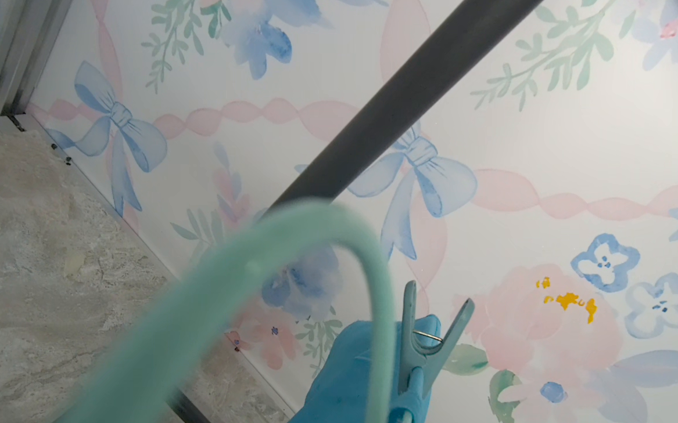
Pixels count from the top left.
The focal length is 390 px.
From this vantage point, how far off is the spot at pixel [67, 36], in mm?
525 millimetres
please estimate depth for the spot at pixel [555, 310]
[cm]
42.3 centimetres
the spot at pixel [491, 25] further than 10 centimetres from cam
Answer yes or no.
Yes
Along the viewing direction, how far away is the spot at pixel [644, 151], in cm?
35.9 centimetres
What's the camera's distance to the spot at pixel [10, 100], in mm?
552 millimetres
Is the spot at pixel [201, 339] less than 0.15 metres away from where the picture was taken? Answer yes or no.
Yes
